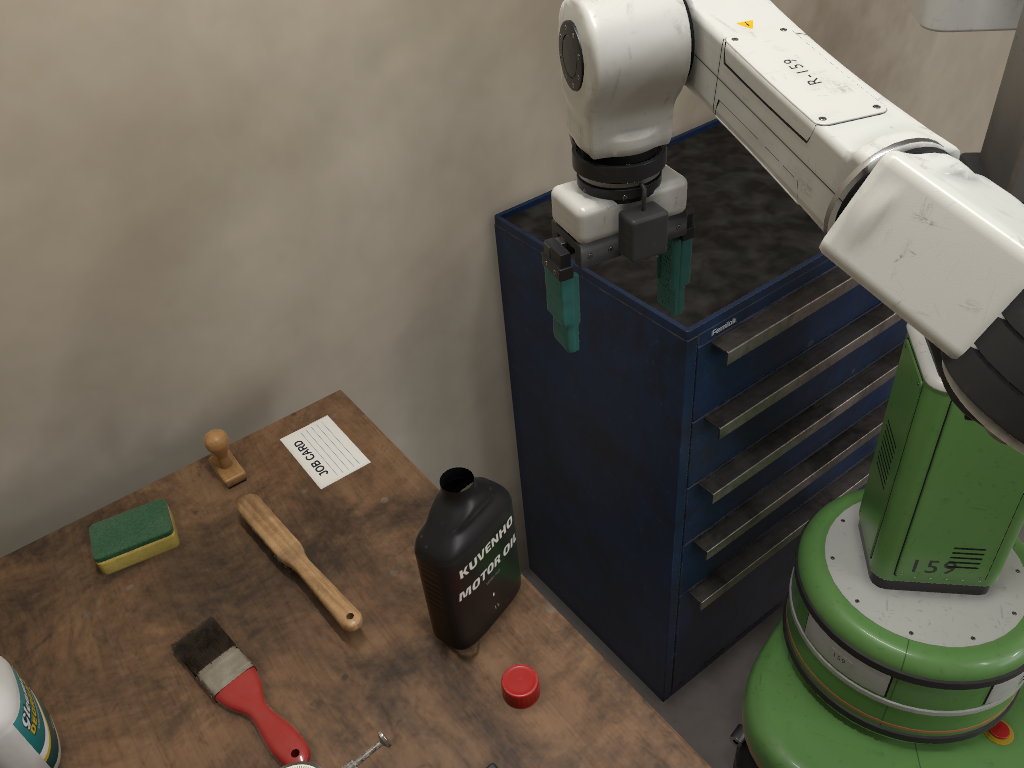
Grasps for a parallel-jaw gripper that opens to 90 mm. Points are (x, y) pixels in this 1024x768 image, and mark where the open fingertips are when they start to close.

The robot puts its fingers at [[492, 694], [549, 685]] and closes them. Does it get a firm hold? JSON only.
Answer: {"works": true}

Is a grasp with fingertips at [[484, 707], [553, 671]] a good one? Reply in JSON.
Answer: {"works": true}

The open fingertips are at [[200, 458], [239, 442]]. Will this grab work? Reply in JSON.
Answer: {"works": true}

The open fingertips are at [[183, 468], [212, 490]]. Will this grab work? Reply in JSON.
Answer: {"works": false, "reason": "misses"}

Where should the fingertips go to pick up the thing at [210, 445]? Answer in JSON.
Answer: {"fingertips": [[201, 459], [237, 441]]}

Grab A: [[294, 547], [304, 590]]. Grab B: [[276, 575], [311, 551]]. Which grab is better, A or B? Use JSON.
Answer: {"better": "B", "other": "too_narrow"}

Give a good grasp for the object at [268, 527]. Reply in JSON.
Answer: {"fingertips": [[282, 582], [317, 559]]}

